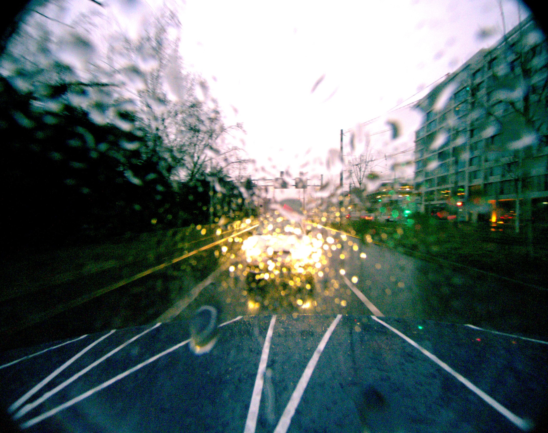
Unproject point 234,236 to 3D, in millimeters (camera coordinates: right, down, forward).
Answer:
(-2984, 1285, 14242)

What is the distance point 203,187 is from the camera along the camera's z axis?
22091 millimetres

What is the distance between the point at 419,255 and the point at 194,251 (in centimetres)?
863

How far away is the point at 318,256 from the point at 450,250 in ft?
17.7

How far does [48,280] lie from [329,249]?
846 centimetres

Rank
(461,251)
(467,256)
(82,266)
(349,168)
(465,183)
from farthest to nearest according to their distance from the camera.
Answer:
(465,183) > (349,168) > (461,251) > (467,256) > (82,266)

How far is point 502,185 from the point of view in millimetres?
33562

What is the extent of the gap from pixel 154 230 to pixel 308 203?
38.0 meters

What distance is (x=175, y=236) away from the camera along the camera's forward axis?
819 centimetres

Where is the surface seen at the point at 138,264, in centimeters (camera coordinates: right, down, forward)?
(-437, 146, 614)

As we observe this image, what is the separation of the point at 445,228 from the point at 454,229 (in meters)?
0.90

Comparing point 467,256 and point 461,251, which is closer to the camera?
point 467,256

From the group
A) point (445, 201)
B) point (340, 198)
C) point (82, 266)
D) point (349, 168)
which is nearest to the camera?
point (82, 266)

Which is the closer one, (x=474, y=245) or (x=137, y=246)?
(x=137, y=246)

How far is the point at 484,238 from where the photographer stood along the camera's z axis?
1096 centimetres

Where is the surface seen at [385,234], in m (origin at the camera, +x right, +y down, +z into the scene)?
(7.70, 1.13, 13.36)

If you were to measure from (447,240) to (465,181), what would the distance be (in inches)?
1843

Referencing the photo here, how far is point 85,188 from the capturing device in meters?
6.23

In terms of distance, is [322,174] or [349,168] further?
[322,174]

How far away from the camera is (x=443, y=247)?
26.7 ft

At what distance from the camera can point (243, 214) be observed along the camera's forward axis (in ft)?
116

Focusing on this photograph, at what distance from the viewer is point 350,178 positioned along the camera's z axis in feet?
48.4

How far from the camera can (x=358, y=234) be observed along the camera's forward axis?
1295cm
